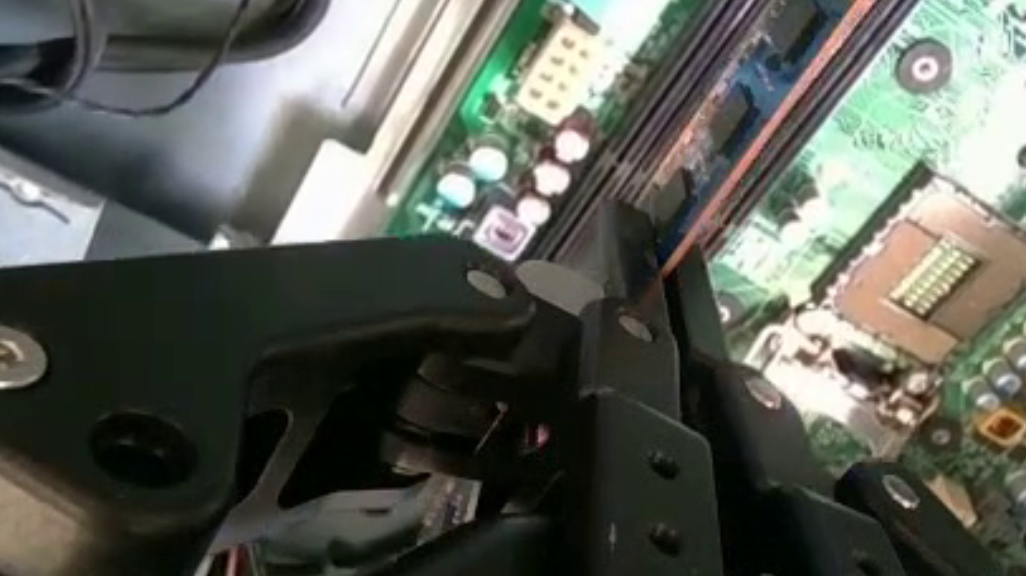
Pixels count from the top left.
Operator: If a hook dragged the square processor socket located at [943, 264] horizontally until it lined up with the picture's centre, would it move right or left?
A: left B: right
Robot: A
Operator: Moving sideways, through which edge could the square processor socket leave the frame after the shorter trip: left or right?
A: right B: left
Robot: A
